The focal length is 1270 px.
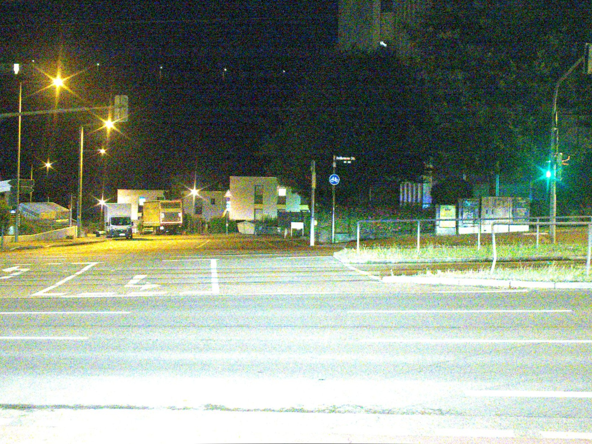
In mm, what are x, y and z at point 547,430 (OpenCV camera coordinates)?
(1756, 1450, 8868)

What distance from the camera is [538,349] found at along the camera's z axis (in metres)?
13.5

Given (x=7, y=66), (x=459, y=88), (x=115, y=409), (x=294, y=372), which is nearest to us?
(x=115, y=409)

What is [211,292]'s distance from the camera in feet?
69.1

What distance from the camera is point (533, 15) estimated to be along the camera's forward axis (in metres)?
49.7

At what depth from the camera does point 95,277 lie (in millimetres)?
26644

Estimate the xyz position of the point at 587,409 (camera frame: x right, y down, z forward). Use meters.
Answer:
(2.27, 1.45, 9.85)

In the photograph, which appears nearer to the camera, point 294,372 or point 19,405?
point 19,405

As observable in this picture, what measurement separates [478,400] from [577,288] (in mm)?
10403

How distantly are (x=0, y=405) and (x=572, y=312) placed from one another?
373 inches

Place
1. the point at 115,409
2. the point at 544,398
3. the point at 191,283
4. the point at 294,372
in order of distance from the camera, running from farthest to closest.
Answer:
the point at 191,283 → the point at 294,372 → the point at 544,398 → the point at 115,409

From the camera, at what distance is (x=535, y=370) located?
471 inches

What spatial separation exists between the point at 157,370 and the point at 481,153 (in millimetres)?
39157

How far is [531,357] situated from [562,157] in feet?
117

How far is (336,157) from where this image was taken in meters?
55.8

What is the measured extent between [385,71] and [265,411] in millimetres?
47335

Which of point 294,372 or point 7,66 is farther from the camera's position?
point 7,66

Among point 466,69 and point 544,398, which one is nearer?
point 544,398

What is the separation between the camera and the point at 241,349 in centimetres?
1351

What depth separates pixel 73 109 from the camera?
4921cm

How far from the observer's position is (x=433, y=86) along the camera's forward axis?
56604 millimetres

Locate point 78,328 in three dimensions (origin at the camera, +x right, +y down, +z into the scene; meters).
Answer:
(-2.66, 1.30, 15.53)

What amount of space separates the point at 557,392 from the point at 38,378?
4.49 m
